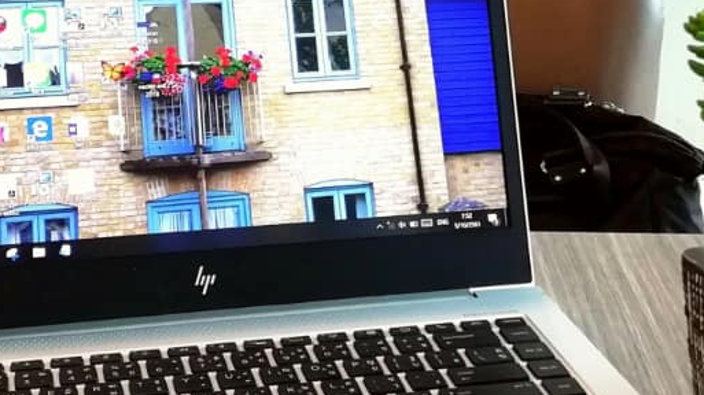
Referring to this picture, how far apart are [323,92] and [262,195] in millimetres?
78

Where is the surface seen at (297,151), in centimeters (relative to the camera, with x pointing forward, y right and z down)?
(95, -4, -3)

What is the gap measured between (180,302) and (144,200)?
0.07 metres

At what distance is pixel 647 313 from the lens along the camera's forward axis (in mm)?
1002

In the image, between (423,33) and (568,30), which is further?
(568,30)

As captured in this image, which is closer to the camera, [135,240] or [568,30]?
[135,240]

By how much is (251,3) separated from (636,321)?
325 mm

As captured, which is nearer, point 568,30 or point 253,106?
point 253,106

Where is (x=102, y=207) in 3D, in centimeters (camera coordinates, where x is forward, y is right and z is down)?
(92, -16, 1)

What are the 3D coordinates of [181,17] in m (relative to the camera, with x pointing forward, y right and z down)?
(0.94, -0.11, -0.11)

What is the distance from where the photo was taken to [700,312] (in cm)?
80

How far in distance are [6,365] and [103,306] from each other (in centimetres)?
8

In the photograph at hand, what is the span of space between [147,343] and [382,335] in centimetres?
14

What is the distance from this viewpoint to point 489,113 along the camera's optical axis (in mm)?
982

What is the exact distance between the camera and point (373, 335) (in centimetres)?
90

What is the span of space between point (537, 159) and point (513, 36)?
0.21 m

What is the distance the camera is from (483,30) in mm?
984

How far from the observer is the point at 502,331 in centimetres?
91

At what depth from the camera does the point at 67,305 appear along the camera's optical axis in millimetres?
907

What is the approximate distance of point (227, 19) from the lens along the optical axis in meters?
0.95

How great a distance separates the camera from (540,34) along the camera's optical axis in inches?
70.8
